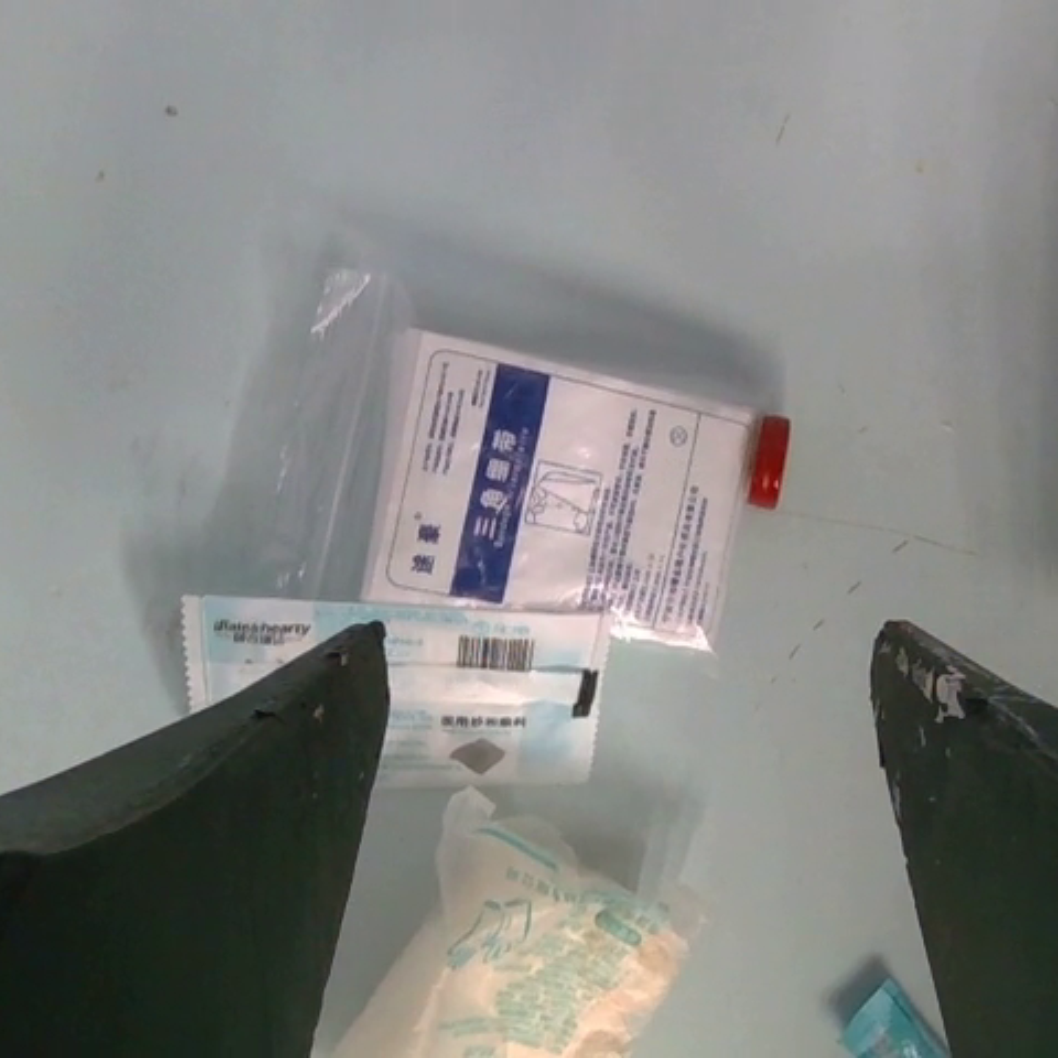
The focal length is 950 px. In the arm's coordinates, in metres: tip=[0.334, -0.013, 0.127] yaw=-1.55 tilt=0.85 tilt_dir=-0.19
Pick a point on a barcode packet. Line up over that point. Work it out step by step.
Barcode packet: pixel (494, 671)
Going straight down, the gripper lands at: (543, 591)
Error right in the image ≈ -0.012 m
Error up in the image ≈ -0.021 m
Image right, in the arm's axes = (cos(yaw), sin(yaw)) = (cos(-1.55), sin(-1.55)) = (0.021, -1.000)
Image up, in the arm's axes = (-sin(yaw), cos(yaw)) = (1.000, 0.021)
Move = error right × image right + error up × image up = -0.012 × (0.021, -1.000) + (-0.021) × (1.000, 0.021) = (-0.021, 0.012) m
New position = tip + move = (0.334, -0.013) + (-0.021, 0.012) = (0.313, -0.001) m
Distance to move = √((-0.021)² + 0.012²) = 0.024 m
Lined up to begin with (within 0.02 m)? 0.024 ≥ 0.02, so no
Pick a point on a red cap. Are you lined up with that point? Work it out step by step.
Red cap: pixel (774, 428)
Going straight down, the gripper lands at: (543, 591)
Error right in the image ≈ 0.064 m
Error up in the image ≈ 0.043 m
Image right, in the arm's axes = (cos(yaw), sin(yaw)) = (cos(-1.55), sin(-1.55)) = (0.021, -1.000)
Image up, in the arm's axes = (-sin(yaw), cos(yaw)) = (1.000, 0.021)
Move = error right × image right + error up × image up = 0.064 × (0.021, -1.000) + 0.043 × (1.000, 0.021) = (0.044, -0.063) m
New position = tip + move = (0.334, -0.013) + (0.044, -0.063) = (0.378, -0.076) m
Distance to move = √(0.044² + (-0.063)²) = 0.077 m
Lined up (within 0.02 m)? 0.077 ≥ 0.02, so no
